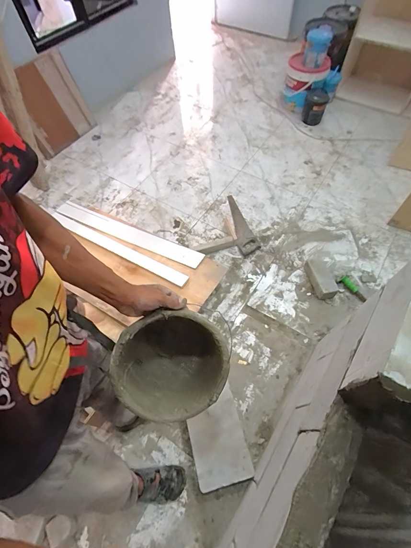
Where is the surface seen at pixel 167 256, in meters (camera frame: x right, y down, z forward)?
(-0.191, -0.086, 1.419)

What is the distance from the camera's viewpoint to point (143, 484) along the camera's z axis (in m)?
0.944

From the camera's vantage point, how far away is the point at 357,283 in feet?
4.557

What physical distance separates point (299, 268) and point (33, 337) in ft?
4.274

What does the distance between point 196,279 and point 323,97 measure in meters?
1.567

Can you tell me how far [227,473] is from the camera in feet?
3.173

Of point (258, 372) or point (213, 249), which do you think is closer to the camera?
point (258, 372)

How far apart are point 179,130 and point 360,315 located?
1.763 meters

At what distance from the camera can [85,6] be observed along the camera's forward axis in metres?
1.813

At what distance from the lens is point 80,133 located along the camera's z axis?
1.973 metres

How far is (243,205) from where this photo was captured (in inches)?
65.53

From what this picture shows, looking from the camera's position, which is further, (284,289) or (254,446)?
(284,289)

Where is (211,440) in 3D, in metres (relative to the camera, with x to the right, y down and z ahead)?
(0.024, 0.615, 1.027)

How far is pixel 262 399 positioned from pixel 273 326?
322mm

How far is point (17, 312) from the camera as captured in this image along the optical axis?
0.304 meters

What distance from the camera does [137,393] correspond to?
0.598 metres

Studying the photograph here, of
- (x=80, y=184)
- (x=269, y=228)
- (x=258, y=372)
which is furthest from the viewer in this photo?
(x=80, y=184)

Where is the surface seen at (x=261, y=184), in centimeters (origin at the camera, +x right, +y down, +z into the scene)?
(35.2, -56.2, 174.6)

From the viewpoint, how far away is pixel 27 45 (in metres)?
1.591

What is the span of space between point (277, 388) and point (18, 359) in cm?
106.3

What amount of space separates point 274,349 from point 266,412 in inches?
10.32

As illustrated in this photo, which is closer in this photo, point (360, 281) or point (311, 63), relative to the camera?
point (360, 281)

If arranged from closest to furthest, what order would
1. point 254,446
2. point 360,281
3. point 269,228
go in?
point 254,446
point 360,281
point 269,228
